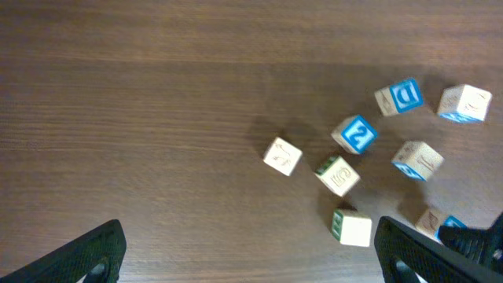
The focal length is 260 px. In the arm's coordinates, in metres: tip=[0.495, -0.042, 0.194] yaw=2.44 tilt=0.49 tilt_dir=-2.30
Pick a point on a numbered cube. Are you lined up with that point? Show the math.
Numbered cube: pixel (398, 97)
Going straight down, the gripper lands at: (248, 176)
Offset right in the picture: about 0.159 m
Offset up in the picture: about 0.087 m
Picture right, in the arm's axes = (cos(yaw), sin(yaw)) = (cos(2.44), sin(2.44)) = (-0.764, 0.645)
Picture up, in the arm's axes = (-sin(yaw), cos(yaw)) = (-0.645, -0.764)
Move = offset right * picture right + offset up * picture up = 0.159 * (-0.764, 0.645) + 0.087 * (-0.645, -0.764) = (-0.178, 0.036) m
New position = tip + move = (0.495, -0.042) + (-0.178, 0.036) = (0.317, -0.006) m
Length of the move = sqrt((-0.178)^2 + 0.036^2) = 0.182 m
Lined up (within 0.02 m)? 0.182 >= 0.02, so no
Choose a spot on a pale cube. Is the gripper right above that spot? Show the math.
Pale cube: pixel (281, 156)
Going straight down, the gripper lands at: (248, 176)
Offset right in the picture: about 0.036 m
Offset up in the picture: about 0.024 m
Picture right, in the arm's axes = (cos(yaw), sin(yaw)) = (cos(2.44), sin(2.44)) = (-0.764, 0.645)
Picture up, in the arm's axes = (-sin(yaw), cos(yaw)) = (-0.645, -0.764)
Move = offset right * picture right + offset up * picture up = 0.036 * (-0.764, 0.645) + 0.024 * (-0.645, -0.764) = (-0.043, 0.005) m
New position = tip + move = (0.495, -0.042) + (-0.043, 0.005) = (0.452, -0.037) m
Length of the move = sqrt((-0.043)^2 + 0.005^2) = 0.043 m
Lined up (within 0.02 m)? 0.043 >= 0.02, so no
